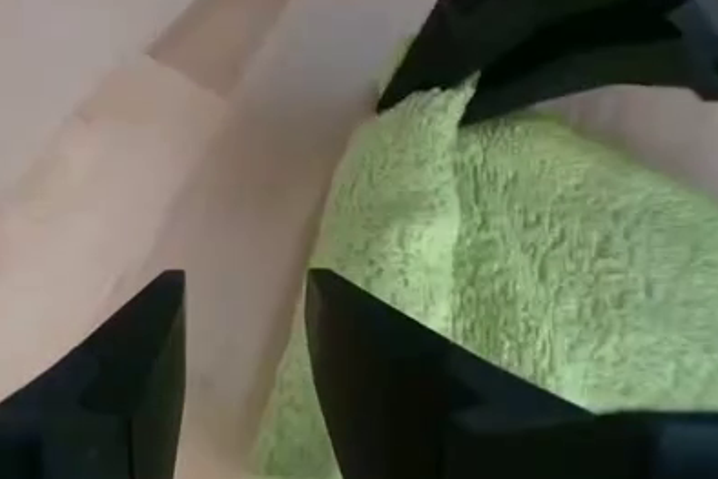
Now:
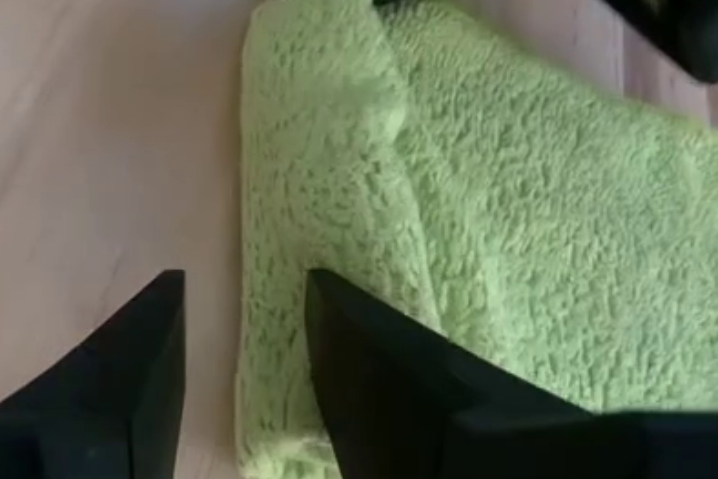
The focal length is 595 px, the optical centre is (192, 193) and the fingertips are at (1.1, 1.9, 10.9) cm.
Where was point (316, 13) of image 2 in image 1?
[389, 136]
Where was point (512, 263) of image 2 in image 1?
[603, 372]
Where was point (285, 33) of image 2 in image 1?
[364, 150]
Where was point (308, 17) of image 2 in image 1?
[383, 138]
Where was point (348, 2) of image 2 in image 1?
[419, 128]
